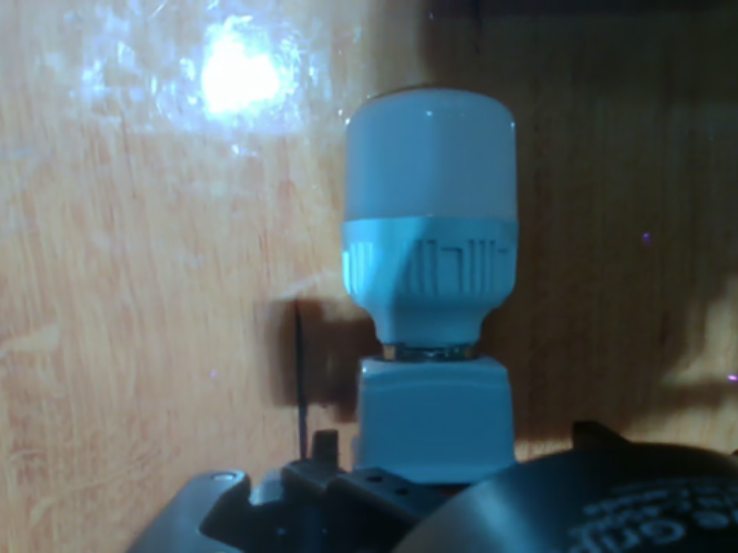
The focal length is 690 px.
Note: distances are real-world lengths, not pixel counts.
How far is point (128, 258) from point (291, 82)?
79mm

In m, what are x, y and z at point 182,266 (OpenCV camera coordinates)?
(-0.062, -0.003, 0.229)

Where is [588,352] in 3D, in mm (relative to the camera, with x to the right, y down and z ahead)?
(77, 27, 250)

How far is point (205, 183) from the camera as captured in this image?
221mm

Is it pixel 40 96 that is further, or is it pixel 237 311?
pixel 237 311

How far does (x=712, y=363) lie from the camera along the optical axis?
255 millimetres

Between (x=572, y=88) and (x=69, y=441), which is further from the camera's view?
(x=69, y=441)

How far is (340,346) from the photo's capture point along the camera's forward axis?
242 millimetres

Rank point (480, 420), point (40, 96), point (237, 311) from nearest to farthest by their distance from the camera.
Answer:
point (480, 420)
point (40, 96)
point (237, 311)

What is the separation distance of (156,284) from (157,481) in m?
0.076

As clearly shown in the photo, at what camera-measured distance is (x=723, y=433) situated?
0.867ft

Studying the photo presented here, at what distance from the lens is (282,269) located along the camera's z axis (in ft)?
0.761

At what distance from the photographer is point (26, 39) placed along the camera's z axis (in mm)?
204

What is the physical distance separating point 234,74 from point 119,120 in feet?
0.127

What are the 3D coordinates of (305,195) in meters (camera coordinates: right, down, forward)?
(-0.021, -0.026, 0.225)

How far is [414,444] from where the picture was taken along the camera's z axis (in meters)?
0.178

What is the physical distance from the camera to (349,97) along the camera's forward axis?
217 mm

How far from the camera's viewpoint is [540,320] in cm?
24.5

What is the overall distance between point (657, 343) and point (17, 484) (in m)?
0.235

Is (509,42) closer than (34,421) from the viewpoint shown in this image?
Yes

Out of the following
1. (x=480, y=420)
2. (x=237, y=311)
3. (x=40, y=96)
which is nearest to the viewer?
(x=480, y=420)

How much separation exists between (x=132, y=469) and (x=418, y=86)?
0.551ft

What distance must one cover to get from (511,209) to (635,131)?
0.067 metres
